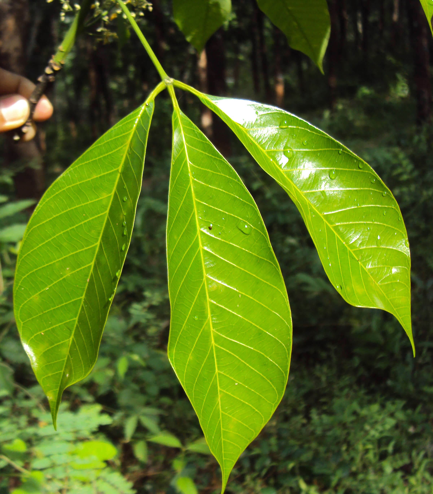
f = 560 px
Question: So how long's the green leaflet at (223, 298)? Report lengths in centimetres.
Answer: 16.0 centimeters

